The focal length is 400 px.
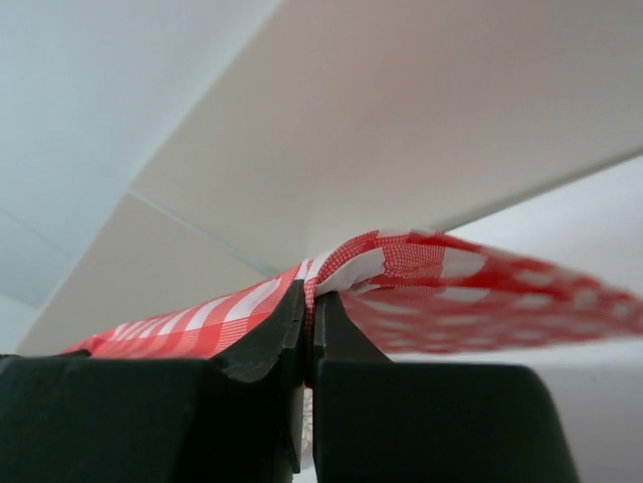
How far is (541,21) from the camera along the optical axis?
1.659ft

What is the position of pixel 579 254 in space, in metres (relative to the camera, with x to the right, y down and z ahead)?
(0.390, 0.024, 0.612)

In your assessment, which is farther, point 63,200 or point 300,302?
point 63,200

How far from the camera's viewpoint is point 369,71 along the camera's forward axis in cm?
59.9

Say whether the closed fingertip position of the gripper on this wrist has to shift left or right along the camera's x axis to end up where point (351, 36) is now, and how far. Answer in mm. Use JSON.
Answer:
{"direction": "right", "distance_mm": 35}

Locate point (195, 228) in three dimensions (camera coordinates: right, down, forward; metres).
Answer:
(-0.355, -0.025, 1.035)

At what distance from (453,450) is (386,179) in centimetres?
77.1

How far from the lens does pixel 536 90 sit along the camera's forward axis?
0.58m

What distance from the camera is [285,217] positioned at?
3.072 feet

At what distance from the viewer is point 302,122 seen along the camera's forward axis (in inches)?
27.48

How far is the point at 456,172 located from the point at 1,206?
1188 mm

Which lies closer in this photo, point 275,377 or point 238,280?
point 275,377

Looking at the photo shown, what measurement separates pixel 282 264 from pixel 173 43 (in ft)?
2.08

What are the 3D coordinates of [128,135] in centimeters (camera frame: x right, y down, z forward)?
(-41.4, -21.1, 80.0)

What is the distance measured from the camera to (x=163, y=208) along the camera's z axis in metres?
0.98

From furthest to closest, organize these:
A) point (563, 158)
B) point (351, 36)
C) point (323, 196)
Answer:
1. point (323, 196)
2. point (563, 158)
3. point (351, 36)

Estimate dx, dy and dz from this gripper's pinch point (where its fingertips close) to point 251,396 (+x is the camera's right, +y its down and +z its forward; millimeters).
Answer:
(-4, 0, -102)

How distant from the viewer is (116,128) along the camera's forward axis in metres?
0.79

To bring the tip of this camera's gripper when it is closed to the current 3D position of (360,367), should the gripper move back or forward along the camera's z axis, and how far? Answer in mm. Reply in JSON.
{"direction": "back", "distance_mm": 115}

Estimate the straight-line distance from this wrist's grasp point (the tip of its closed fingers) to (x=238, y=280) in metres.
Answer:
0.99

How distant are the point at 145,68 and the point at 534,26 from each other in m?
0.61

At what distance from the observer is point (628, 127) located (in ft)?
2.00

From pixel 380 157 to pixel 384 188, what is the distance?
85 mm

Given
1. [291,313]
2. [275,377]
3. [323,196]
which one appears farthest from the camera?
[323,196]

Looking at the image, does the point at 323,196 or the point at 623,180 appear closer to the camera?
the point at 623,180

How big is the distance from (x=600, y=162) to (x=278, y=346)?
0.77m

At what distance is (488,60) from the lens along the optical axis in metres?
0.56
